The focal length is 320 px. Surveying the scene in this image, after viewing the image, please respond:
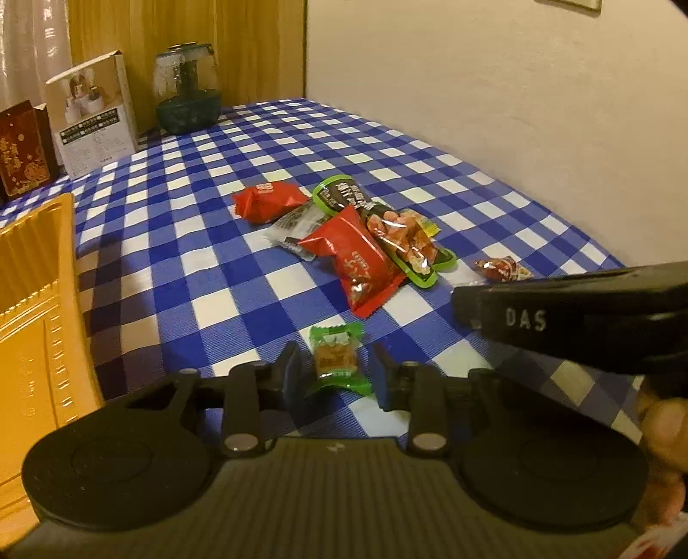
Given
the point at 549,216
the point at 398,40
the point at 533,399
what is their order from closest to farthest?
the point at 533,399, the point at 549,216, the point at 398,40

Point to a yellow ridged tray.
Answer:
[34, 301]

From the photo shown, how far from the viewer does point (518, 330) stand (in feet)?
0.294

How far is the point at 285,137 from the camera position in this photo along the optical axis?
45.2cm

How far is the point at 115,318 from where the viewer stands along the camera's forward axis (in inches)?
7.34

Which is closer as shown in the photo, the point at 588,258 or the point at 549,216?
the point at 588,258

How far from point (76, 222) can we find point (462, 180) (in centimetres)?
46.7

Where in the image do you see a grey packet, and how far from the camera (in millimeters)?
(296,228), 233 millimeters

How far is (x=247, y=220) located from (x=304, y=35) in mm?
582

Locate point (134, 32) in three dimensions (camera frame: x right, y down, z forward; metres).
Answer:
(-0.381, -0.456, 0.389)

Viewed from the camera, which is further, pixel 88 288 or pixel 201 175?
pixel 201 175

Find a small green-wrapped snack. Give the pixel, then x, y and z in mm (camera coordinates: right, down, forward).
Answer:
[337, 361], at (1, 42, 148)

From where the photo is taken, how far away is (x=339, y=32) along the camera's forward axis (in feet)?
1.636

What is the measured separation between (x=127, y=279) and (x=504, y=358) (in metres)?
0.275

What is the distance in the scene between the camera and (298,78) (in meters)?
0.651

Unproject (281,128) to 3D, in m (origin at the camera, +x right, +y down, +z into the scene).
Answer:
(-0.089, -0.239, 0.492)

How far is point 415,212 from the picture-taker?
10.47 inches

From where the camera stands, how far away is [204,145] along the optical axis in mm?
441

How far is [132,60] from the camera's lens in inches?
16.68

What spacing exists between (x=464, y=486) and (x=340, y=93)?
66.6 centimetres
